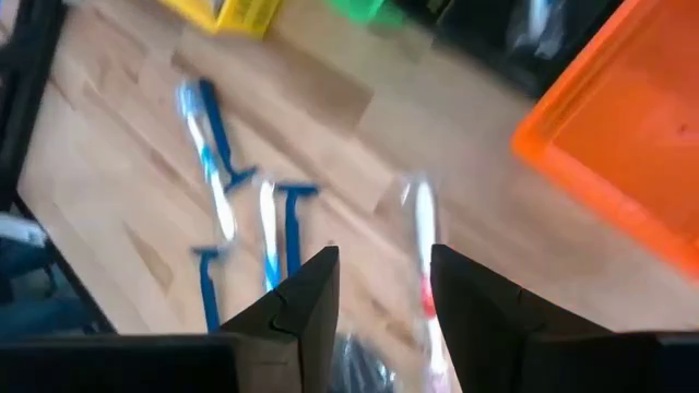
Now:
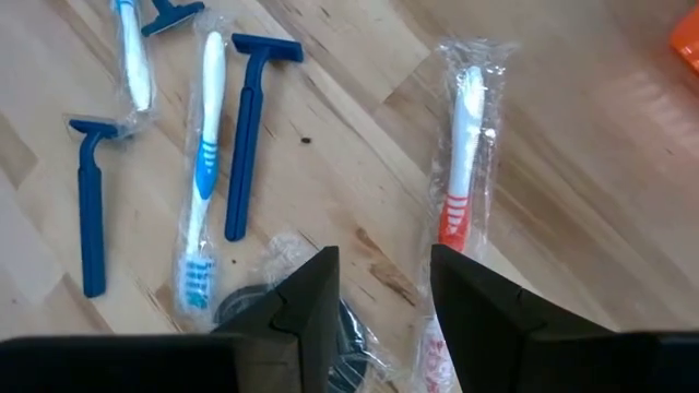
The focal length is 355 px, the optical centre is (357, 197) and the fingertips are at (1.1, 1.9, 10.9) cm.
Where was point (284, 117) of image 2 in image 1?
[315, 231]
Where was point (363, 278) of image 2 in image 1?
[383, 335]
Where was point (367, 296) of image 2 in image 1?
[387, 346]
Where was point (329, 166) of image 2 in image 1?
[347, 259]
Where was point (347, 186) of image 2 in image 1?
[361, 271]
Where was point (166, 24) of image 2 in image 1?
[237, 182]
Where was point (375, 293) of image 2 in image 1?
[392, 344]
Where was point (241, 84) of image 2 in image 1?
[284, 211]
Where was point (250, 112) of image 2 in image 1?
[292, 232]
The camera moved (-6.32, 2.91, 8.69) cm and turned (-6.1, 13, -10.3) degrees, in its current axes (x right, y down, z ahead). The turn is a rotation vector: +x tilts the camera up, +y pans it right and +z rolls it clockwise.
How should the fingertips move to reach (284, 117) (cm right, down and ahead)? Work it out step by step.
In image 1: (315, 231)
Lens distortion: small
Corrected for the turn = (315, 231) rotated by (6.1, -13, 10.3) degrees = (228, 178)
Shift in y = 178 - 117 = 61 px
Pixels from centre = 178 - 197 = -19 px
Depth = (focal length × move down - pixels from centre × move ahead) / shift = (355 × 2.91 - (-19) × 8.69) / 61 = (1033.05 - (-165.11)) / 61 = 1198.16 / 61 = 19.6 cm
Right of the camera = (x - centre x) × depth / focal length = (284 - 357) × 19.6 / 355 = -4.0 cm
Down from the camera = (y - centre y) × depth / focal length = (117 - 197) × 19.6 / 355 = -4.4 cm
Offset = (right, down, depth) - fingertips = (-4.0, -4.4, 19.6) - (1.1, 1.9, 10.9) = (-5.1, -6.3, 8.7) cm
Between the fingers? no
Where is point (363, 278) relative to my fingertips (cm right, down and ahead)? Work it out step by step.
In image 1: (383, 335)
Lens distortion: small
Corrected for the turn = (383, 335) rotated by (6.1, -13, 10.3) degrees = (281, 290)
Shift in x = 281 - 363 = -82 px
Pixels from centre = 281 - 357 = -76 px
Depth = (focal length × move right - pixels from centre × move ahead) / shift = (355 × (-6.32) - (-76) × 8.69) / (-82) = (-2243.6 - (-660.44)) / (-82) = -1583.16 / (-82) = 19.3 cm
Right of the camera = (x - centre x) × depth / focal length = (363 - 357) × 19.3 / 355 = 0.3 cm
Down from the camera = (y - centre y) × depth / focal length = (278 - 197) × 19.3 / 355 = 4.4 cm
Offset = (right, down, depth) - fingertips = (0.3, 4.4, 19.3) - (1.1, 1.9, 10.9) = (-0.8, 2.5, 8.4) cm
Between the fingers? no
